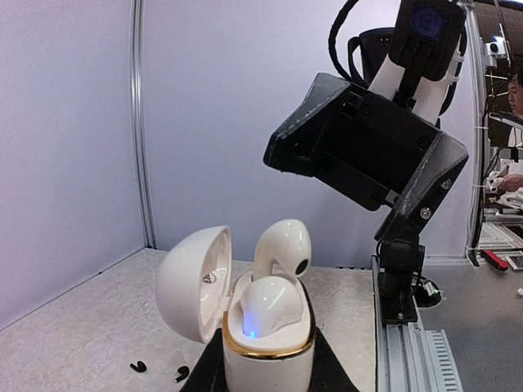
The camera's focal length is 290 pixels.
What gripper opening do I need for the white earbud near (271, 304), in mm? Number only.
14
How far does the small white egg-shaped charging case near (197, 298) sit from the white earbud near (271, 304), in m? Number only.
0.025
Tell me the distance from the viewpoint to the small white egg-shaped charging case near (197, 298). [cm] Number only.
7.5
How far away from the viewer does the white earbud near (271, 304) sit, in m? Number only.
0.061
